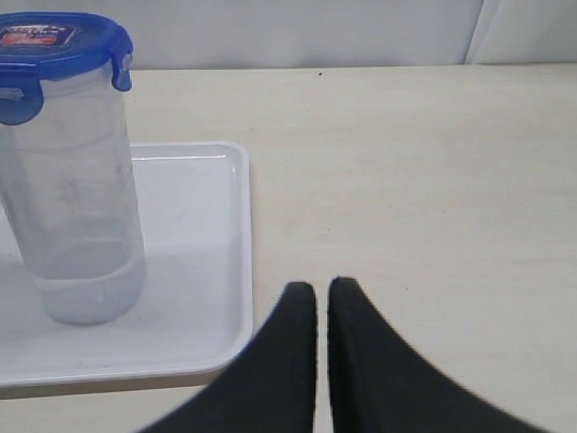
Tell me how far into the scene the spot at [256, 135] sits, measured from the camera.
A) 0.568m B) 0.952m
A) 0.568m
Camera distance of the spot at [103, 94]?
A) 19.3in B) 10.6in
B) 10.6in
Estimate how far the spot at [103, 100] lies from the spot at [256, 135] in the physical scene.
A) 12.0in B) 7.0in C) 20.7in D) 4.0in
A) 12.0in
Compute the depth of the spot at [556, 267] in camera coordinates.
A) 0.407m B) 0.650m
A) 0.407m
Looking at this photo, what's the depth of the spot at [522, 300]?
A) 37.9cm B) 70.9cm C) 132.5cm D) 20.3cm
A) 37.9cm
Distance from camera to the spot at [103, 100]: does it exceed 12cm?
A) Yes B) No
A) Yes
